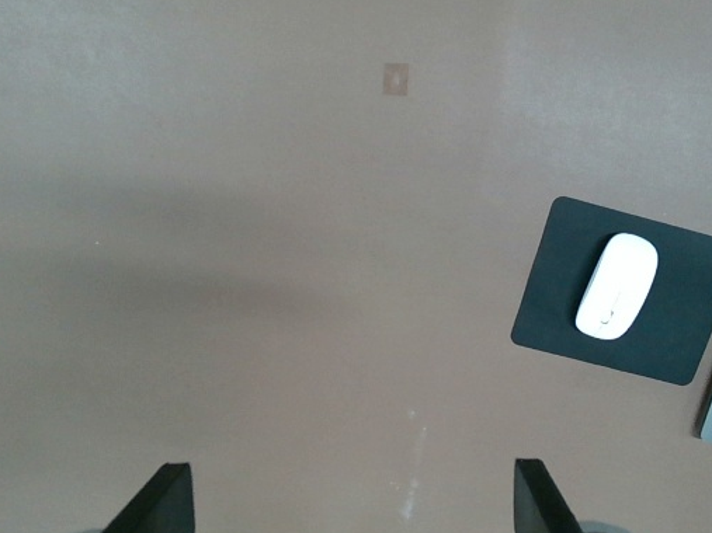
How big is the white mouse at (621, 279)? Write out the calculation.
Real span ≈ 11.0 cm
Edges: (596, 337), (640, 237)
Span in the image = √((640 - 596)² + (337 - 237)²) = 109 px
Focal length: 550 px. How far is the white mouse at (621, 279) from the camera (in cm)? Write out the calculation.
Depth = focal length × real span / span in the image = 550 × 11.0 / 109 = 55.5 cm
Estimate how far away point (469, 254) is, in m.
0.56
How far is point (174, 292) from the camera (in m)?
0.57
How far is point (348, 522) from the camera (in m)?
0.63
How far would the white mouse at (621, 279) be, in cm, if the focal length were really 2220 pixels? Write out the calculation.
Depth = focal length × real span / span in the image = 2220 × 11.0 / 109 = 224.0 cm
